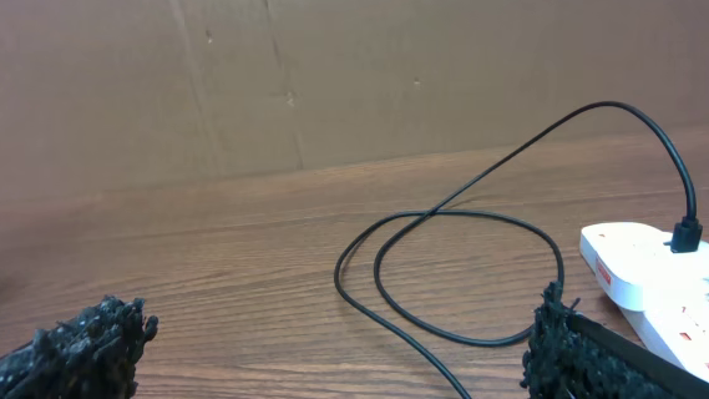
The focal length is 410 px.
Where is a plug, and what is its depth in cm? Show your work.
Pixel: (685, 241)
Endpoints: (683, 252), (691, 218)
Apparent span = √((691 - 683)² + (252 - 218)²) = 35 px
Real span ≈ 2.4 cm
Depth = focal length × real span / apparent span = 410 × 2.4 / 35 = 28.1 cm
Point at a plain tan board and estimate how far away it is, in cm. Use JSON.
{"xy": [74, 119], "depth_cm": 68.4}
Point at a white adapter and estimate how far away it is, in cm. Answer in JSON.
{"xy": [666, 286], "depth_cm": 26.4}
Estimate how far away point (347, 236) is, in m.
0.468
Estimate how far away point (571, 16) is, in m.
0.529
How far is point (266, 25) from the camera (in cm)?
58.3
